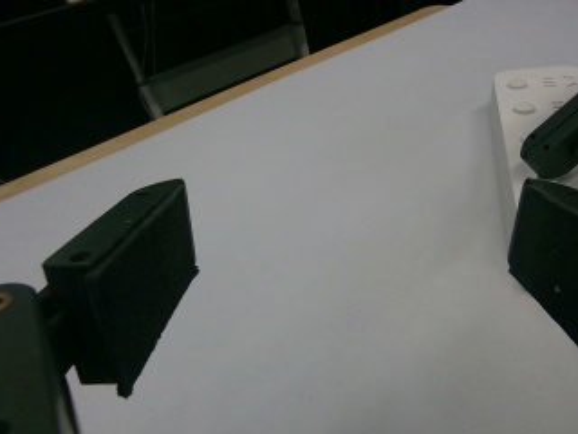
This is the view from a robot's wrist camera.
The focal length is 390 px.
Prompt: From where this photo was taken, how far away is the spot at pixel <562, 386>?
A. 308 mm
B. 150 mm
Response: B

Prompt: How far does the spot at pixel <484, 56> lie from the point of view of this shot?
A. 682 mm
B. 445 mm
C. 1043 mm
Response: B

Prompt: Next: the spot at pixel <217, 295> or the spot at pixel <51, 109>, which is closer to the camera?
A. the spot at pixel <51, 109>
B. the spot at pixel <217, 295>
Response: B

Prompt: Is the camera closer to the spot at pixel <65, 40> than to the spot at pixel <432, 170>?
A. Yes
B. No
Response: B

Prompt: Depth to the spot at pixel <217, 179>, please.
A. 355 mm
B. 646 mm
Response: A

